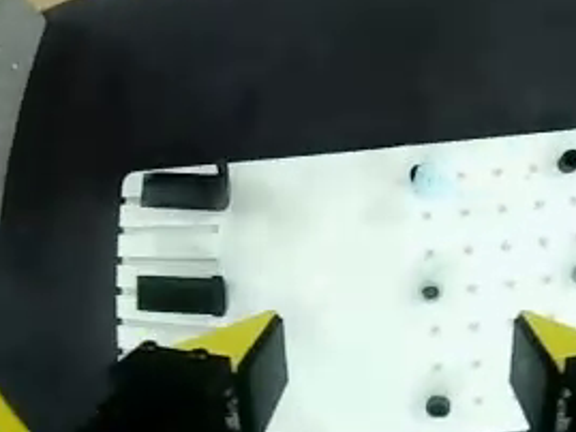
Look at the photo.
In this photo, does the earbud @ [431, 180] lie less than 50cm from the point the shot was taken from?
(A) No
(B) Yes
B
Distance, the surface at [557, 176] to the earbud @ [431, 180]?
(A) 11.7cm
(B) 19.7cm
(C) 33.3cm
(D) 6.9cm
D
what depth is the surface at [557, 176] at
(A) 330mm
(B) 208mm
B
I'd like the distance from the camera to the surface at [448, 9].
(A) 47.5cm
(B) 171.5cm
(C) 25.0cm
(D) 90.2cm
C
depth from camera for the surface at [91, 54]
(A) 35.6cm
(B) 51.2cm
A
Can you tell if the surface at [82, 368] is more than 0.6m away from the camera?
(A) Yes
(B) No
B
